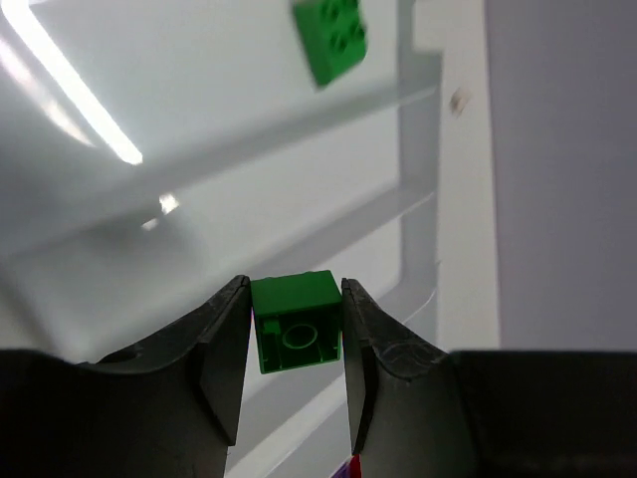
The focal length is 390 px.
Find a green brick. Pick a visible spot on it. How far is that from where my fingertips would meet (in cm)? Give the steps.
Where the fingertips would meet: at (296, 286), depth ≈ 14.9 cm
Green brick: at (330, 25), depth ≈ 20.8 cm
Forward = object depth - fingertip depth = 20.8 - 14.9 = 5.9 cm
Right of the fingertips ≈ 1.6 cm
Down from the fingertips ≈ -13.3 cm
Straight-line distance = √(forward² + right² + down²) = √(5.9² + 1.6² + (-13.3)²) = 14.6 cm
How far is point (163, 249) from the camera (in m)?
0.21
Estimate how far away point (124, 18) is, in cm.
16.1
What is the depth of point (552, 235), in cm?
45.7
